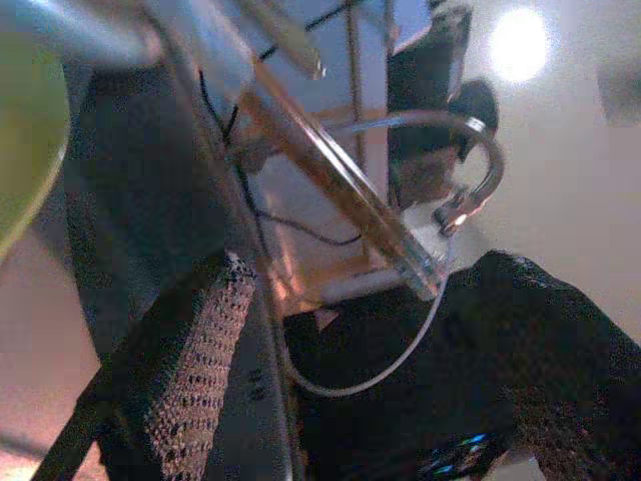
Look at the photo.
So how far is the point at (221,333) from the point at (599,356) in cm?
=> 6.9 cm
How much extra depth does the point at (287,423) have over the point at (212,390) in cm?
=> 45.7 cm
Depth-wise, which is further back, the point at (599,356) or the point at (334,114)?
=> the point at (334,114)
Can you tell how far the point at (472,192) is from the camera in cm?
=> 42.7 cm
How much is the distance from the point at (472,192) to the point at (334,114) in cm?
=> 22.8 cm
